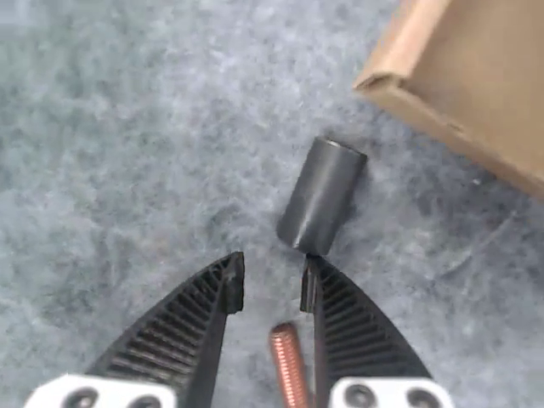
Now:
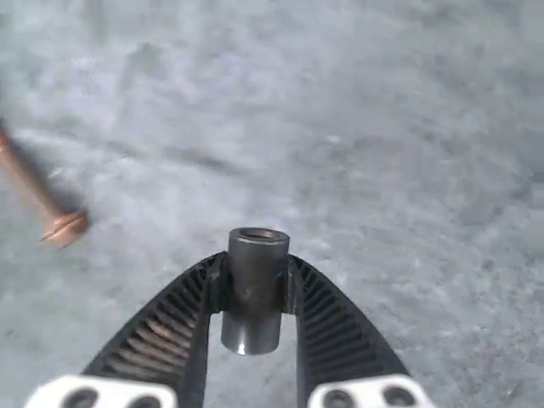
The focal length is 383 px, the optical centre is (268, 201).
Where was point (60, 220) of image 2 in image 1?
out of view
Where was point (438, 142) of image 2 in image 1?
out of view
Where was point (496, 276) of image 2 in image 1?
out of view
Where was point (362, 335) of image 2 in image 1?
on the gripper
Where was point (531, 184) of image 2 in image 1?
out of view
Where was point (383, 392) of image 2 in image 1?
on the gripper
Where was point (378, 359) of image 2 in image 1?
on the gripper
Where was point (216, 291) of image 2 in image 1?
on the gripper
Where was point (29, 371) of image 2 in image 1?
out of view
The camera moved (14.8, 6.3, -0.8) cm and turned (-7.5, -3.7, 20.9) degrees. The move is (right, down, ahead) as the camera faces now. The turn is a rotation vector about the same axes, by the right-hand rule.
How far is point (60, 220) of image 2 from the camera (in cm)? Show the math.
Match in image 1: out of view, so can't triangulate
Depth by eye ≈ 17.8 cm
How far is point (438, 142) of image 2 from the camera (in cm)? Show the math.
Match in image 1: out of view, so can't triangulate
Depth by eye ≈ 16.0 cm
